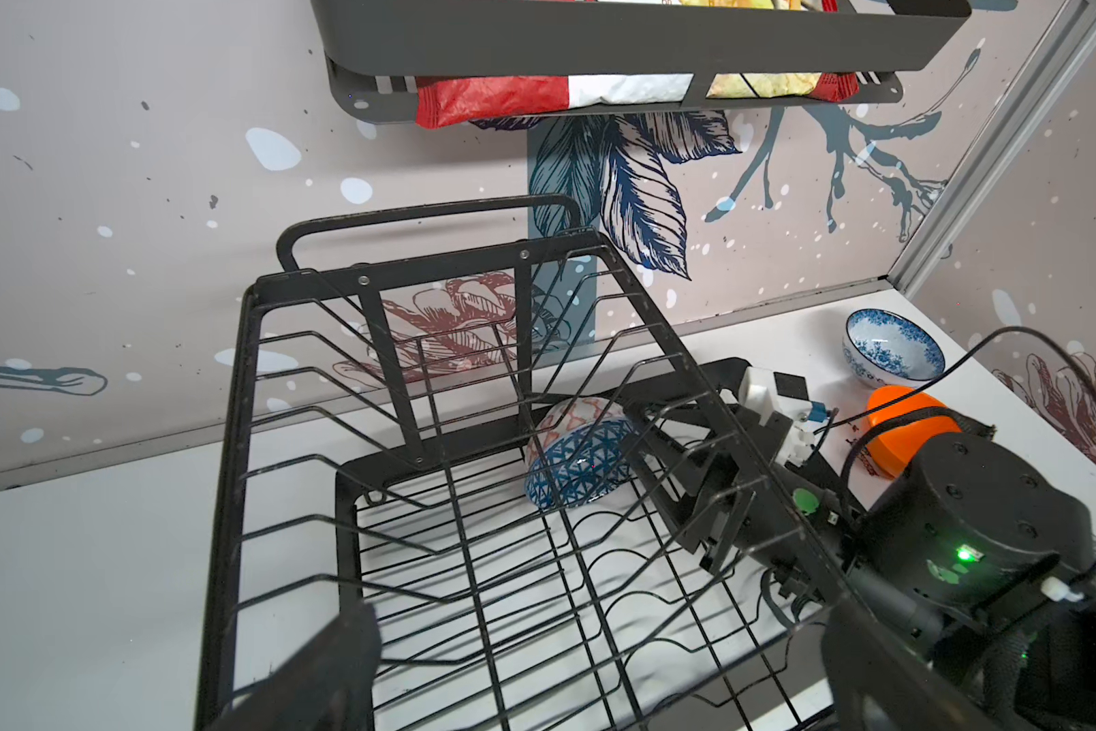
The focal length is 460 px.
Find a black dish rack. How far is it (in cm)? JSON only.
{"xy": [584, 647], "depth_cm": 34.9}
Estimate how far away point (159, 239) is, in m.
0.359
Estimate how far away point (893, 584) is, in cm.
22.7
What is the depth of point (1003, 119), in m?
0.618
